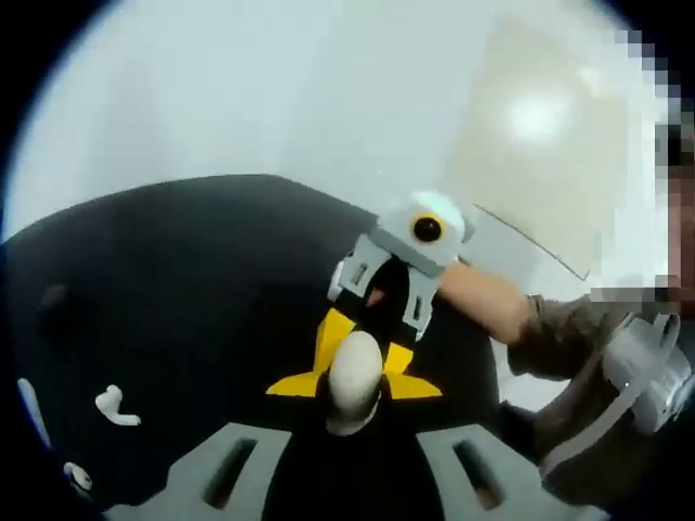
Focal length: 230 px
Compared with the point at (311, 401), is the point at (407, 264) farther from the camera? yes
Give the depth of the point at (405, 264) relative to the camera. 0.214 m
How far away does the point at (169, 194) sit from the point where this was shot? 0.311 m
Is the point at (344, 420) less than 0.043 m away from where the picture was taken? no
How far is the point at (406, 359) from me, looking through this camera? 0.153 m
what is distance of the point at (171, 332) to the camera 0.123 m
